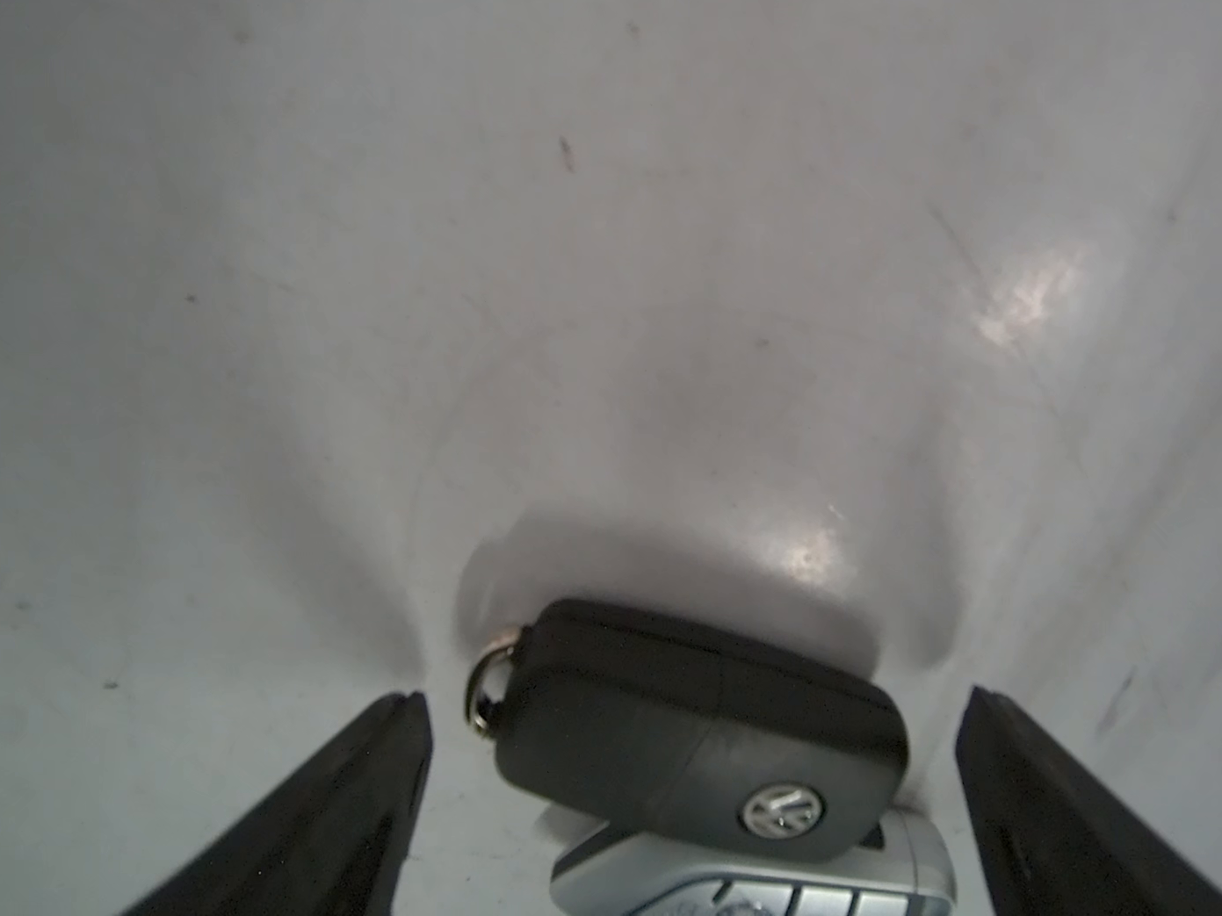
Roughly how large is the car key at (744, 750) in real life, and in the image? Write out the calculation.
Physical size: about 6.9 cm
Edge pixels: (473, 673), (893, 793)
Size in pixels = sqrt((893 - 473)^2 + (793 - 673)^2) = 437 px
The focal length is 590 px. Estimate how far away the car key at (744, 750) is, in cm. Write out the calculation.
Distance = focal length * physical size / size in pixels = 590 * 6.9 / 437 = 9.3 cm
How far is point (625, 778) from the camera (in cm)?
9.2
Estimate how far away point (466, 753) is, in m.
0.11
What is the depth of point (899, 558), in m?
0.09
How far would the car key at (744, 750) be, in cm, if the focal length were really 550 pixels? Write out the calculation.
Distance = focal length * physical size / size in pixels = 550 * 6.9 / 437 = 8.7 cm
